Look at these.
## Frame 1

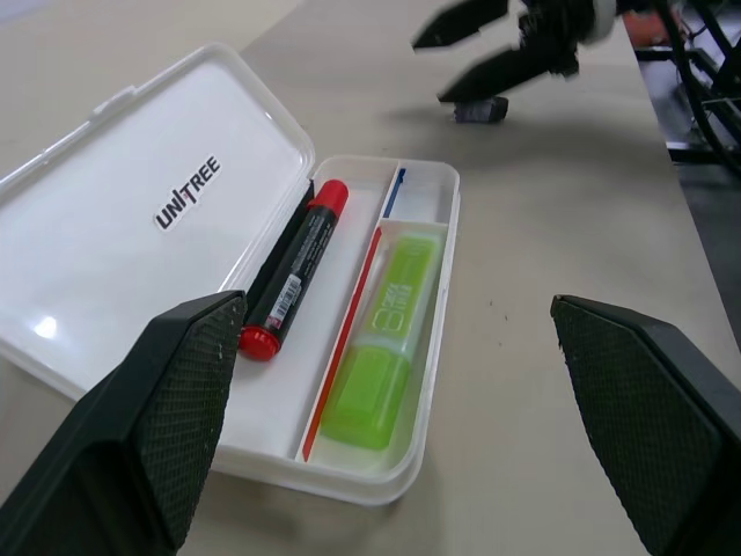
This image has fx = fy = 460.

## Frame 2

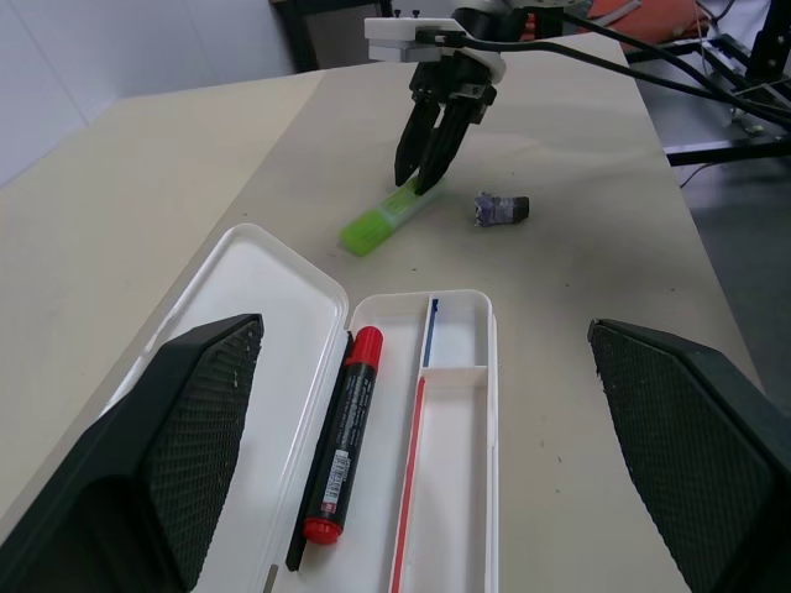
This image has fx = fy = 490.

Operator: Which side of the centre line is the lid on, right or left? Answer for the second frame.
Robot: left
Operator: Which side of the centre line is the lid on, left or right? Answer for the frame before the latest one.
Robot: left
